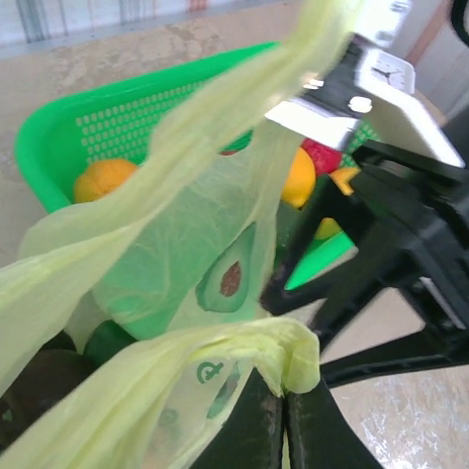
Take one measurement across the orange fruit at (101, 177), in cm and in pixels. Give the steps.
Real size ~ 5.9 cm
Opposite edges: (74, 196), (127, 161)
Apparent size = sqrt((127 - 74)**2 + (196 - 161)**2) = 64 px
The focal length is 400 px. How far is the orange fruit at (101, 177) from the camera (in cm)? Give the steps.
Depth = focal length * real size / apparent size = 400 * 5.9 / 64 = 36.9 cm
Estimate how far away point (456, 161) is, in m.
0.145
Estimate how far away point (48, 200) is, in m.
0.306
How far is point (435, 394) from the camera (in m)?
0.422
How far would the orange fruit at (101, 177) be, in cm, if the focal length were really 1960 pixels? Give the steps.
Depth = focal length * real size / apparent size = 1960 * 5.9 / 64 = 180.7 cm
